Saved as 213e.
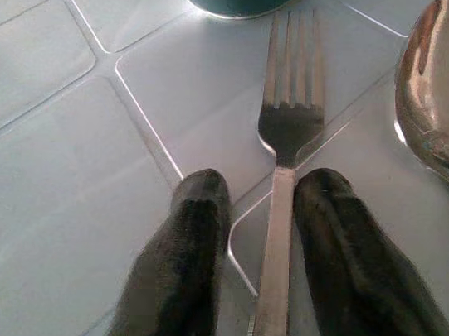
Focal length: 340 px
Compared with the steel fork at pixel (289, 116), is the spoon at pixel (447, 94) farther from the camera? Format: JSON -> {"value": false}
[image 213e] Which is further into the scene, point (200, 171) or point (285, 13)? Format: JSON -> {"value": "point (285, 13)"}
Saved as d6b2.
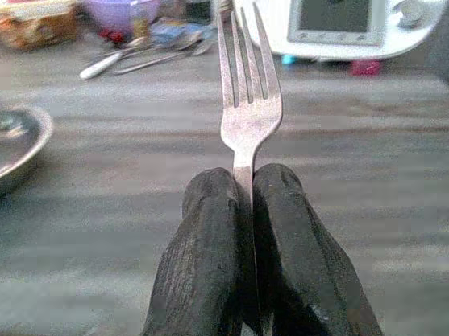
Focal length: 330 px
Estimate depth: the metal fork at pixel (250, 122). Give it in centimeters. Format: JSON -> {"value_cm": 11.5}
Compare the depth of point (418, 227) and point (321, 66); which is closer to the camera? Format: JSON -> {"value": "point (418, 227)"}
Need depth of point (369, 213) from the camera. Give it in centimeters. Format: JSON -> {"value_cm": 22.1}
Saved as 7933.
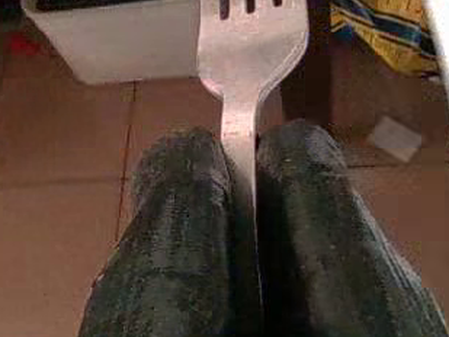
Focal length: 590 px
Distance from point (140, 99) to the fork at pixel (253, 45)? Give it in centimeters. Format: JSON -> {"value_cm": 94.2}
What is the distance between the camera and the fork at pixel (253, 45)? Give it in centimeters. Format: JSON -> {"value_cm": 11.5}
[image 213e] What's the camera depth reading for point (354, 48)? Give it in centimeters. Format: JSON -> {"value_cm": 13.5}
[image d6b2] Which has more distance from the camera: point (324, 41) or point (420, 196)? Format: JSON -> {"value": "point (324, 41)"}
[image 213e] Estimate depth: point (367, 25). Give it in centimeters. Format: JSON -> {"value_cm": 14.1}
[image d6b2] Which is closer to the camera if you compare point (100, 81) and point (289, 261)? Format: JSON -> {"value": "point (289, 261)"}
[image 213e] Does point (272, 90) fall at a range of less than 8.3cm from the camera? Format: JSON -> {"value": false}
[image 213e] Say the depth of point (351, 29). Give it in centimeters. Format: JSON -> {"value_cm": 14.1}
